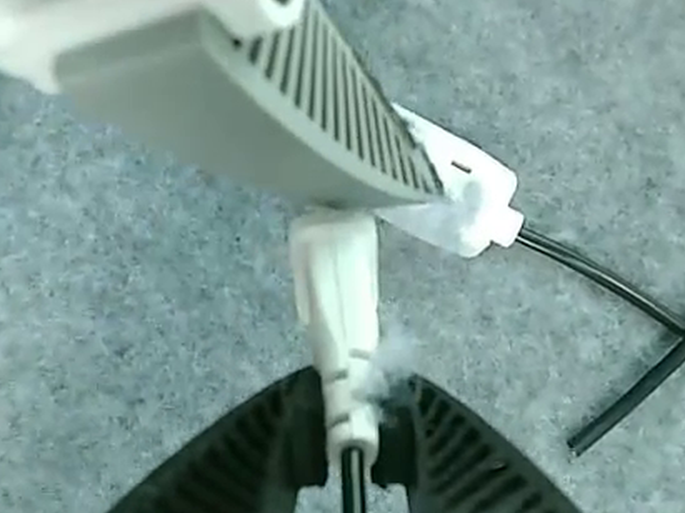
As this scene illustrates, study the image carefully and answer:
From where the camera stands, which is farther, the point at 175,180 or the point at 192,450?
the point at 175,180

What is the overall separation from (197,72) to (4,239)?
0.551 ft

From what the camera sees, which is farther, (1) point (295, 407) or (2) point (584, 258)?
(2) point (584, 258)

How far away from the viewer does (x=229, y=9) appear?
7.4 cm

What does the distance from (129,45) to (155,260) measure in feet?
0.507

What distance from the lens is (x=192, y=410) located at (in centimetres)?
21.8

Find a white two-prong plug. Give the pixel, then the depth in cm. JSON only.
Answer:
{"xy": [335, 283], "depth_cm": 12.0}

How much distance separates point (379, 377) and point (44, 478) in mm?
131

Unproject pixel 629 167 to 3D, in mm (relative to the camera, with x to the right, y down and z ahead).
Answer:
(95, -30, 243)

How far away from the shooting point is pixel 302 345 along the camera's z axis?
8.82 inches

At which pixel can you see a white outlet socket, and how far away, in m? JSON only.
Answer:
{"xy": [464, 197], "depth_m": 0.219}

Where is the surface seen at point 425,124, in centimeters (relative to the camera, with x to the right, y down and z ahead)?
(2.5, -4.0, 22.2)

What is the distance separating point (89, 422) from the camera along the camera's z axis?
0.706 ft

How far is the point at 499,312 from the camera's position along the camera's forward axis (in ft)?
0.754

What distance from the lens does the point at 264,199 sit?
0.233m

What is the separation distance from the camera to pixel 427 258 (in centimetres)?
23.2

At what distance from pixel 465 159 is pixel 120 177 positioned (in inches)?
4.07

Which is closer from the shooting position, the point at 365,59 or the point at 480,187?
the point at 480,187

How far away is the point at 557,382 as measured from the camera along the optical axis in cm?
22.6
